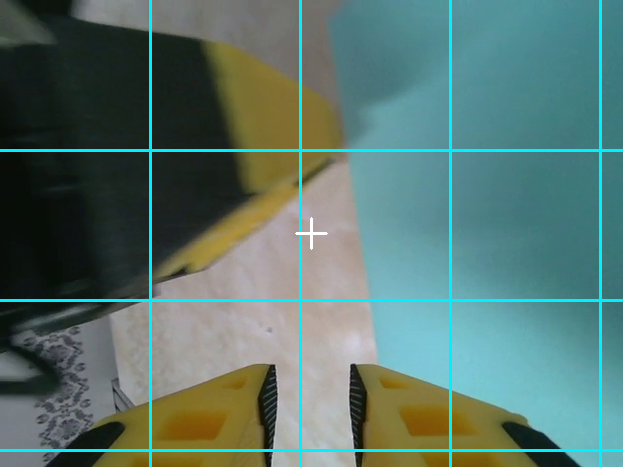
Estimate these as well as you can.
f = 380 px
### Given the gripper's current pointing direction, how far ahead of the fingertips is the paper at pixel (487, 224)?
~1.7 inches

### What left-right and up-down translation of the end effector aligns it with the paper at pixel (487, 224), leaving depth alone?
Right 2.2 inches and up 0.9 inches

